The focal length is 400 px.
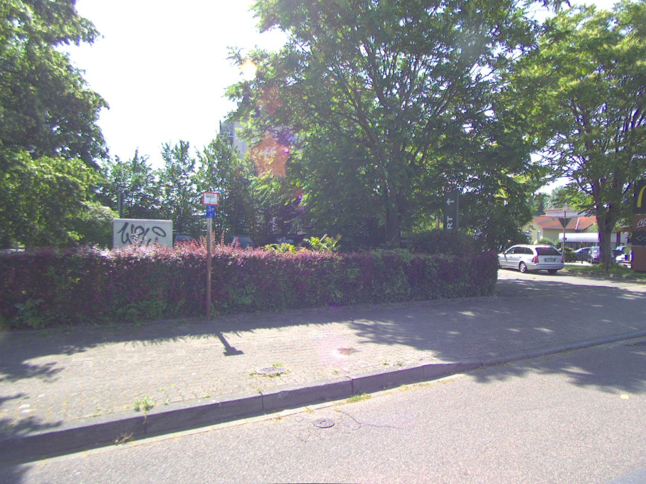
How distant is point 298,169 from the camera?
48.9 feet

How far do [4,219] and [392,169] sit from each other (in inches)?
373

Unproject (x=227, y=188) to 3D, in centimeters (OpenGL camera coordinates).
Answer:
(-692, 372, -2852)

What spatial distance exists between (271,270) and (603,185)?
19121 mm

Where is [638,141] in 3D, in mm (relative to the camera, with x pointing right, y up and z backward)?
(15443, 4727, -19843)

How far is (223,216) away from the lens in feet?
90.3

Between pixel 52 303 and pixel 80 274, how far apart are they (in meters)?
0.52

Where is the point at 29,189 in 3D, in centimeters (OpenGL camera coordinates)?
(-613, 106, -818)

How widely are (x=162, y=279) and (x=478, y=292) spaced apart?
26.0 feet

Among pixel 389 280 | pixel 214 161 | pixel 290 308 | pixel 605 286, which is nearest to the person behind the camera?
pixel 290 308

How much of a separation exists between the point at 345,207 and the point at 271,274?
721 centimetres

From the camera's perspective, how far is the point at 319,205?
1543cm

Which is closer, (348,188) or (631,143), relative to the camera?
(348,188)

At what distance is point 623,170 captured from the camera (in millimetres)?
18585

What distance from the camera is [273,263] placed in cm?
727

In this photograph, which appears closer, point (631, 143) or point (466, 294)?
point (466, 294)

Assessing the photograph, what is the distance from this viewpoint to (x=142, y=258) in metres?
6.07

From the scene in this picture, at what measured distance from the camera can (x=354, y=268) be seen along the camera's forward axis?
27.0 ft

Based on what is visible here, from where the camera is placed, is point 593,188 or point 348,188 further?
point 593,188

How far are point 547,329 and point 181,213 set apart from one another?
2607 cm

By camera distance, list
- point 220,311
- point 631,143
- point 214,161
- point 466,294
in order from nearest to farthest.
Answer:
point 220,311 → point 466,294 → point 631,143 → point 214,161

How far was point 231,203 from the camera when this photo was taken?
27.4 meters

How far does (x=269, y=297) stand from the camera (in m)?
7.31
